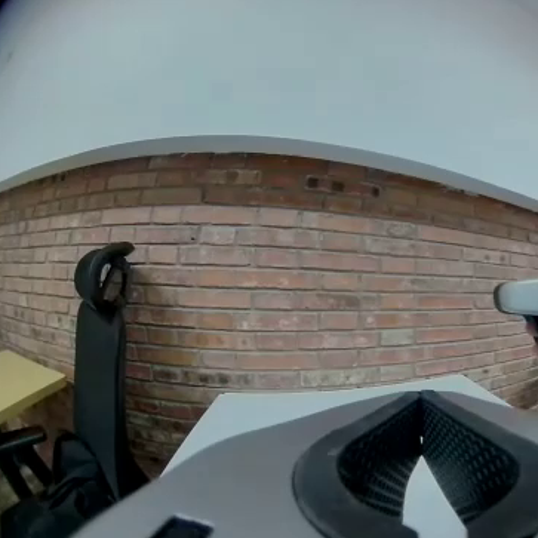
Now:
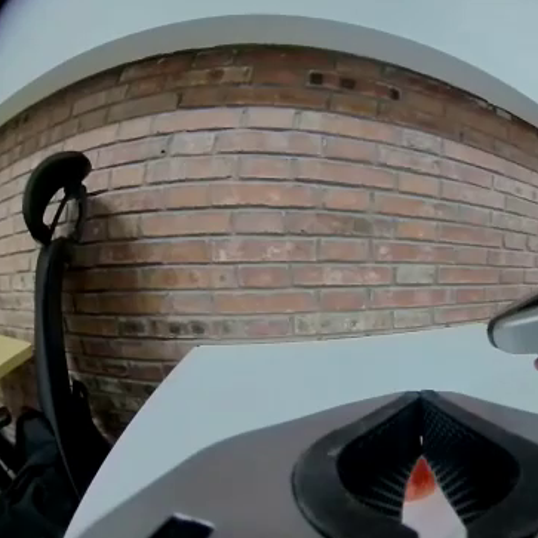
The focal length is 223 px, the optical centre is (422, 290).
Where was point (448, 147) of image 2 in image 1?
[421, 231]
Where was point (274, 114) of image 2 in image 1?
[281, 215]
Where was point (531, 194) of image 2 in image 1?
[499, 259]
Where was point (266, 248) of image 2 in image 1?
[278, 320]
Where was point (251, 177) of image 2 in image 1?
[266, 265]
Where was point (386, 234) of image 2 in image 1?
[371, 307]
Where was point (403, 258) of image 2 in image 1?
[386, 325]
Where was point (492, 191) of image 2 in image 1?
[462, 262]
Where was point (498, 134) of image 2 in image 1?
[466, 212]
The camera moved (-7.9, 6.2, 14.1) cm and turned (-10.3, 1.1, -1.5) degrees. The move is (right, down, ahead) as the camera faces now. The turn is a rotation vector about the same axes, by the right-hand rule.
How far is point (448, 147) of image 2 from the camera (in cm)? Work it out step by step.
Match in image 1: (421, 231)
Lens distortion: too large to triangulate
Depth: about 54.5 cm
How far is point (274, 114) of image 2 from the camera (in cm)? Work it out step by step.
Match in image 1: (281, 215)
Lens distortion: too large to triangulate
Depth: about 35.8 cm
